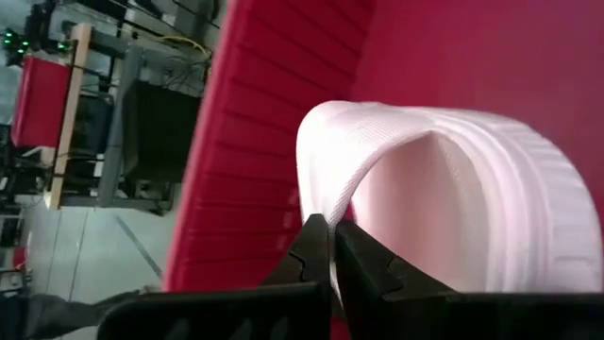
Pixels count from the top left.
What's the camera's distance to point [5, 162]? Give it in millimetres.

1986 mm

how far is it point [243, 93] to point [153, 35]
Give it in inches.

105.9 in

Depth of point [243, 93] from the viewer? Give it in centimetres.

30.0 cm

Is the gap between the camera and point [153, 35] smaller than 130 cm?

No

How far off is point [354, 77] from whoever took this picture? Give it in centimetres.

40.7 cm

